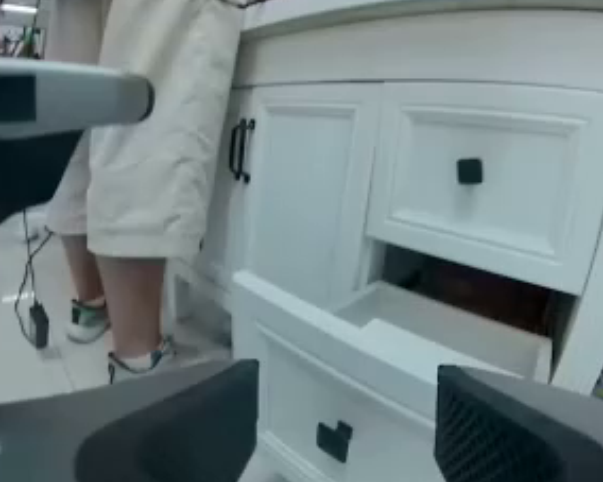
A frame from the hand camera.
The distance from the camera to the spot at pixel (508,274) is 311 mm.
Along the camera's viewing axis, the spot at pixel (517,219) is 300 mm out.
The camera sees the spot at pixel (578,379) at a depth of 266 mm.
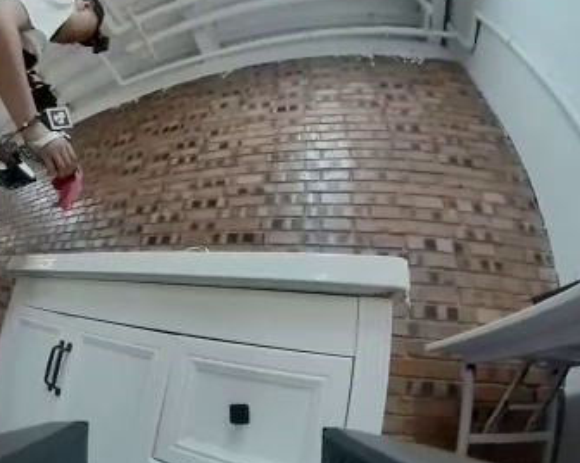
The distance from the camera to the spot at pixel (9,228) is 1422 mm.
Along the camera's viewing axis, the spot at pixel (183,249) is 1000 mm out.
The camera sees the spot at pixel (149,232) at a depth of 1076 mm.
